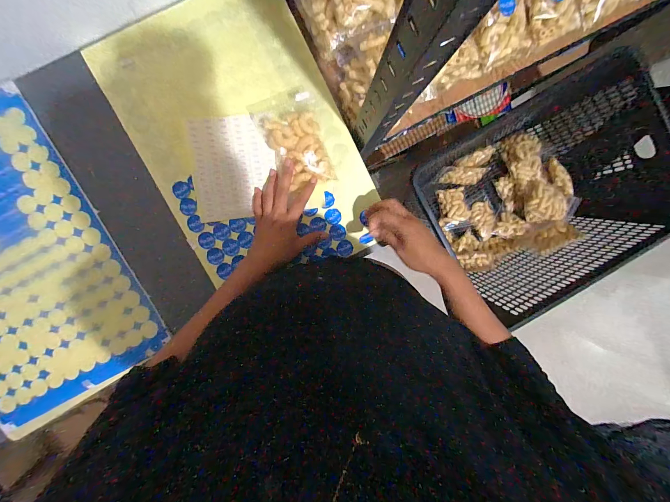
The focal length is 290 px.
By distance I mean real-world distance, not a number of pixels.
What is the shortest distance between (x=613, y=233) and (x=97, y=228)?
1.072m

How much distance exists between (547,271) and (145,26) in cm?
94.0

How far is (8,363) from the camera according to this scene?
467mm

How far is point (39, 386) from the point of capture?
0.471 metres

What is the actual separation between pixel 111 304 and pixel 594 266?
953 mm

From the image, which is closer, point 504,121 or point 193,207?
point 193,207

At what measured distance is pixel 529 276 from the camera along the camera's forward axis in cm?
72.9

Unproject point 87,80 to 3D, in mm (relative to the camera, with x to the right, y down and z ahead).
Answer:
(-381, -263, 444)

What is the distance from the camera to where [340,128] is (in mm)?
474

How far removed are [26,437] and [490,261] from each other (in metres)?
1.040

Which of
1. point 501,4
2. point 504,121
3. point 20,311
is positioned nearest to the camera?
point 501,4

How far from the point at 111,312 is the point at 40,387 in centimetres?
16.8

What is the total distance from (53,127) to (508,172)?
3.333 feet

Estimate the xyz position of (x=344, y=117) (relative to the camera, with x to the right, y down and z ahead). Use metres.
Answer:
(0.016, -0.229, 0.493)

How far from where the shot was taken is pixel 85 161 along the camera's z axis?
452 mm

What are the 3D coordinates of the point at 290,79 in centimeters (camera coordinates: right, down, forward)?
(-7.1, -27.5, 46.2)

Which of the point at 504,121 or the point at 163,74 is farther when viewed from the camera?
the point at 504,121

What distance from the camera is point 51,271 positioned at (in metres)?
0.460

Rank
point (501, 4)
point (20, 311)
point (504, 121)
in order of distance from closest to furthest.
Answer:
point (501, 4) < point (20, 311) < point (504, 121)

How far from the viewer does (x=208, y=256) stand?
0.481 metres

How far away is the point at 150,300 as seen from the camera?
48.2 cm

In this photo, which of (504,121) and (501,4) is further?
(504,121)

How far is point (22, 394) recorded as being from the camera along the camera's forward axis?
1.536 feet
